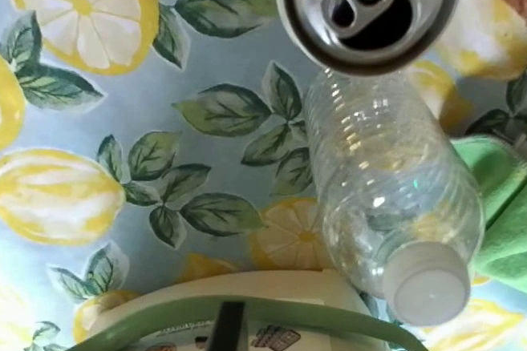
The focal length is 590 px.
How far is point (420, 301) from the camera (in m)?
0.192
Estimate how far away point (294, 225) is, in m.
0.397
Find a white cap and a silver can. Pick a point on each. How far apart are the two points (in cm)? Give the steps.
White cap: pixel (424, 271), depth ≈ 18.7 cm
Silver can: pixel (367, 5), depth ≈ 17.7 cm
Difference in the image plane ≈ 8.3 cm
Depth difference = 18.7 − 17.7 = 1.0 cm
Distance = √(difference in the image plane² + depth difference²) = √(8.3² + 1.0²) = 8.4 cm
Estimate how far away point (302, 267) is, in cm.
41.6
